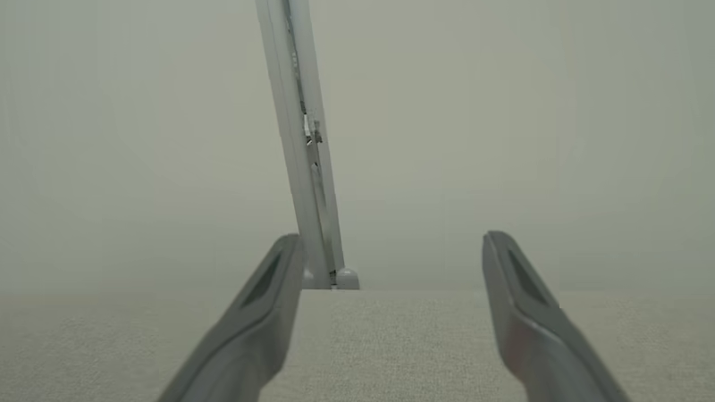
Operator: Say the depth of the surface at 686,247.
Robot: About 61.9 cm.
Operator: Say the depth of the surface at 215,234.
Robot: About 81.5 cm.
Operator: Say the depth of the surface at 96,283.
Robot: About 92.2 cm.
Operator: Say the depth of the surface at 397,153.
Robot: About 68.3 cm.
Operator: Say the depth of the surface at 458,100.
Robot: About 62.7 cm.
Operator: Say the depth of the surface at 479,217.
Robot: About 68.7 cm.
